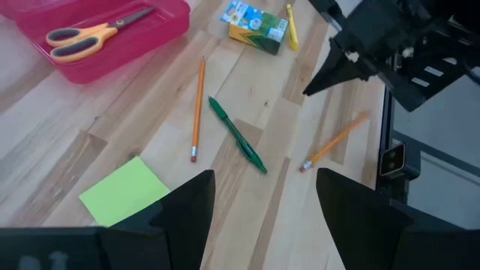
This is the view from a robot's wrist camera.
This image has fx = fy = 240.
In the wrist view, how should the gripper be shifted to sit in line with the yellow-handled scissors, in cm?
26.1 cm to the left, 6.7 cm up
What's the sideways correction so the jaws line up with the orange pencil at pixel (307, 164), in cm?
8.5 cm to the right
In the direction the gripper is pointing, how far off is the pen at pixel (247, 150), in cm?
21.9 cm
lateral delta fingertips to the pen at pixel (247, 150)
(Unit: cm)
0.3 cm to the left
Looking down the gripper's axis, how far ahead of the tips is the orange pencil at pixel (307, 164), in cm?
22.5 cm
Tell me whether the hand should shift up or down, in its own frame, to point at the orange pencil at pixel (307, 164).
down
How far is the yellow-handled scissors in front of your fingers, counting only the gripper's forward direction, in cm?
29.5 cm
